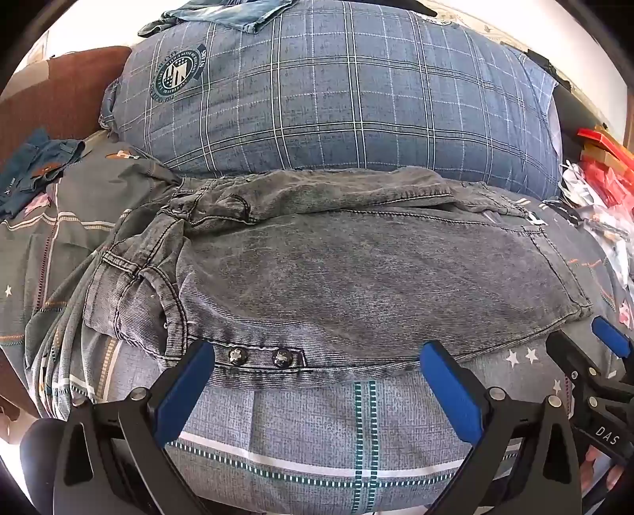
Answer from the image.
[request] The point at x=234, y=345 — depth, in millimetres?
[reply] 165 millimetres
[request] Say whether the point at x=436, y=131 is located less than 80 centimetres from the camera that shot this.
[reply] Yes
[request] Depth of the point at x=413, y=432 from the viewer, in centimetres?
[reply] 13.2 centimetres
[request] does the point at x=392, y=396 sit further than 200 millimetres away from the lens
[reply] No
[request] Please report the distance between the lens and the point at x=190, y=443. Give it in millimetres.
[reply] 124 millimetres
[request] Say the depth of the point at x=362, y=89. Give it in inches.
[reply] 17.0 inches
